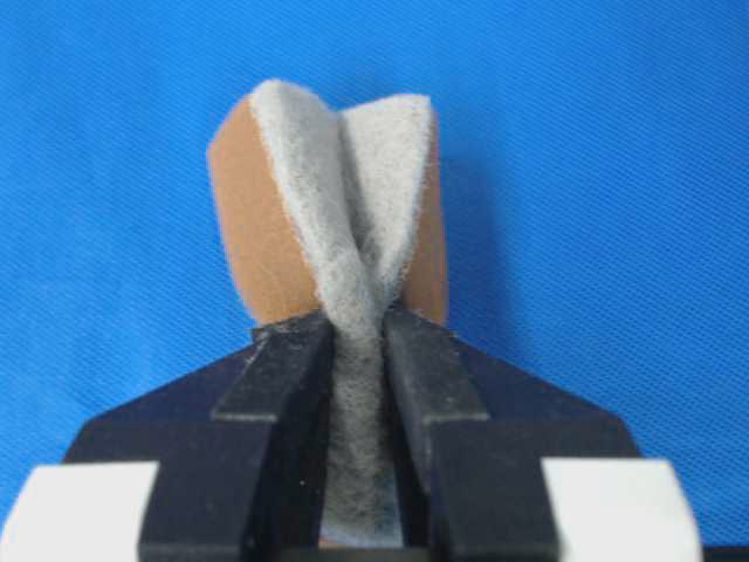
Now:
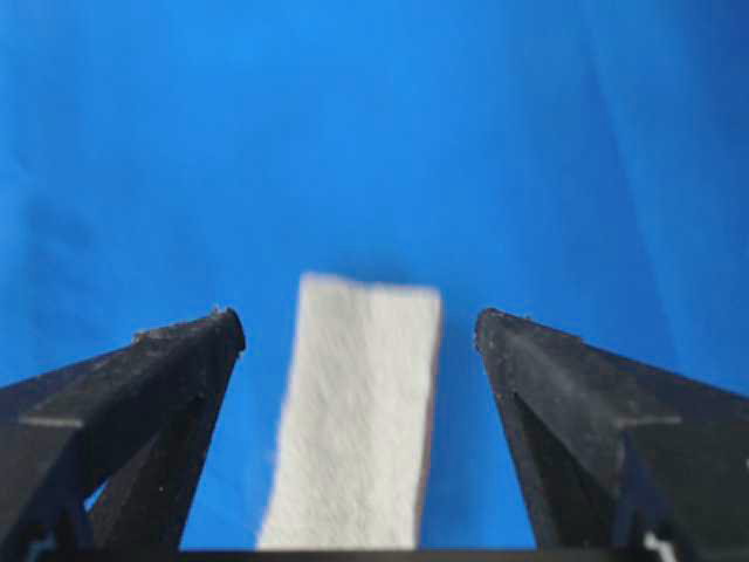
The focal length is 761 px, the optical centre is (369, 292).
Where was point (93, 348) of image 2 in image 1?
out of view
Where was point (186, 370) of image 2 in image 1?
on the gripper
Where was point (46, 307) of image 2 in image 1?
out of view
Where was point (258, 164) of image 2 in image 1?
out of view
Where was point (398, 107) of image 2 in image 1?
out of view
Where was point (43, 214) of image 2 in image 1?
out of view
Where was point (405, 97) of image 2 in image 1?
out of view
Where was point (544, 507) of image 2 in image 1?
on the gripper
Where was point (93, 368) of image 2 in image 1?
on the gripper
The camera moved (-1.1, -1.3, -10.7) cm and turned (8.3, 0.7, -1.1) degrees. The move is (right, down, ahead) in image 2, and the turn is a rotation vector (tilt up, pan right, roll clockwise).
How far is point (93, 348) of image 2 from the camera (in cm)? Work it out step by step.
In image 1: out of view, so can't triangulate
Depth by eye ≈ 31.3 cm
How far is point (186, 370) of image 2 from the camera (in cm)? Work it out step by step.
In image 1: it moves with the camera, so can't triangulate
Depth by eye ≈ 12.1 cm
